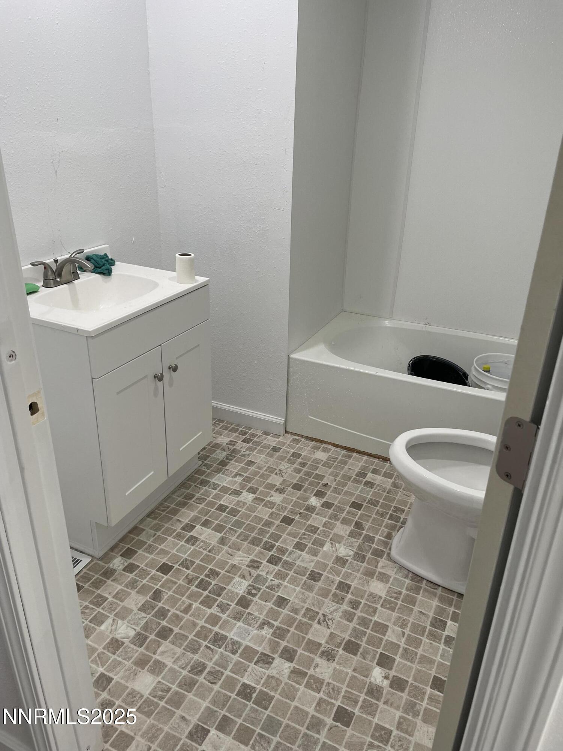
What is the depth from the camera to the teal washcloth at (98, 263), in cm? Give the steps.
Opposite edges: (84, 259), (114, 259)
Actual size across the view: about 11.0 cm
Apparent size = 114 - 84 = 30 px
Focal length: about 560 px
Distance from the camera = focal length * actual size / apparent size = 560 * 11.0 / 30 = 205.3 cm
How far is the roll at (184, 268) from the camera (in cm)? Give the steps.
Opposite edges: (184, 252), (186, 284)
Actual size across the view: about 11.2 cm
Apparent size = sqrt((186 - 184)^2 + (284 - 252)^2) = 32 px
Distance from the camera = focal length * actual size / apparent size = 560 * 11.2 / 32 = 196.0 cm
